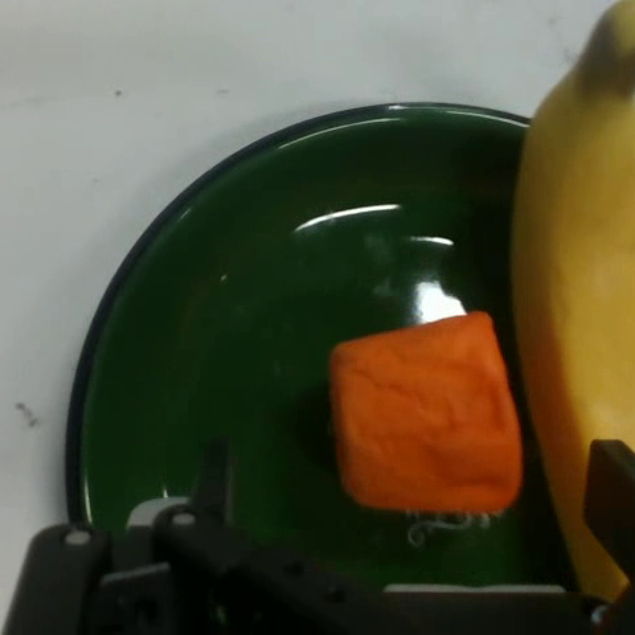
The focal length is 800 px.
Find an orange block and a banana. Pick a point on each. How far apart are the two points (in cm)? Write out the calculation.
Orange block: at (426, 410), depth ~ 21.6 cm
Banana: at (590, 331), depth ~ 23.7 cm
Offset across the image ~ 5.6 cm
Depth offset = 23.7 - 21.6 = 2.1 cm
Total distance = sqrt(offset across the image**2 + depth offset**2) = sqrt(5.6**2 + 2.1**2) = 6.0 cm
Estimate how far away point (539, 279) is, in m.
0.247
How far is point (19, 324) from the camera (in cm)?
27.7
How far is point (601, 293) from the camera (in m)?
0.237
